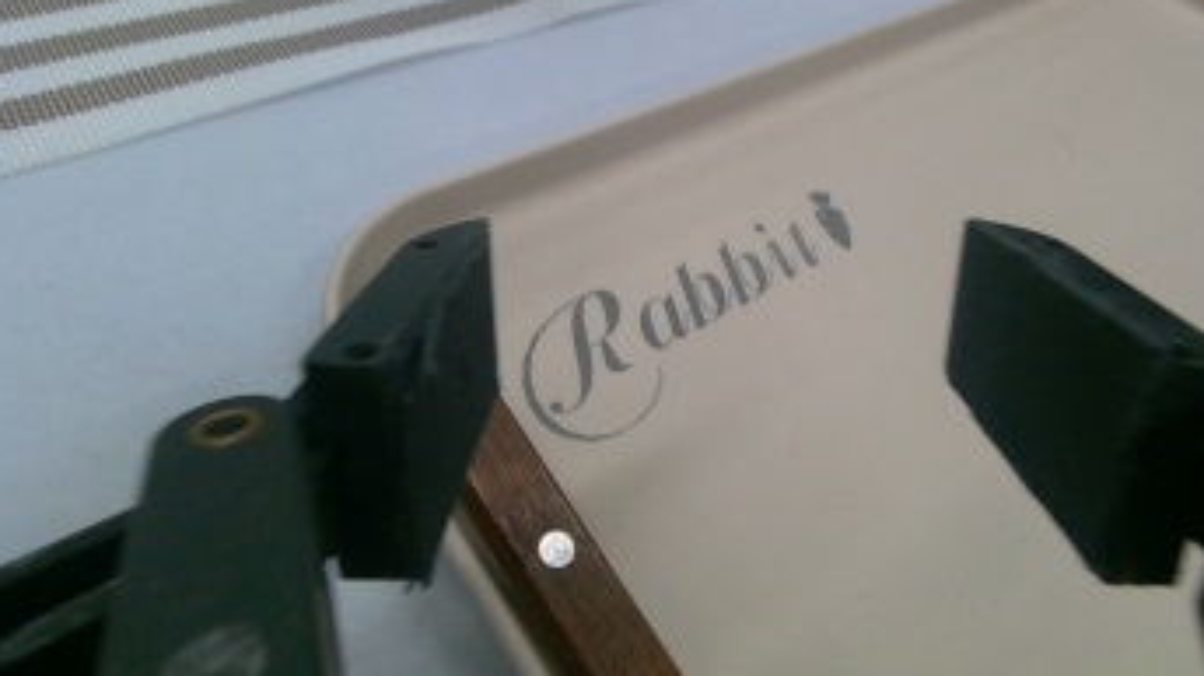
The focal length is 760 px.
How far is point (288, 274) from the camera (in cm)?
16.4
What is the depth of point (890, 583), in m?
0.142
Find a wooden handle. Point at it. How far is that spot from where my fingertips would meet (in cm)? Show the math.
Where the fingertips would meet: at (715, 276), depth: about 11.2 cm
Wooden handle: at (593, 628), depth: about 11.6 cm
Ahead = object depth - fingertip depth = 11.6 - 11.2 = 0.4 cm
Right of the fingertips: about -1.8 cm
Down from the fingertips: about 5.4 cm
Straight-line distance = sqrt(ahead^2 + right^2 + down^2) = sqrt(0.4^2 + (-1.8)^2 + 5.4^2) = 5.7 cm
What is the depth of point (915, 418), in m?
0.167
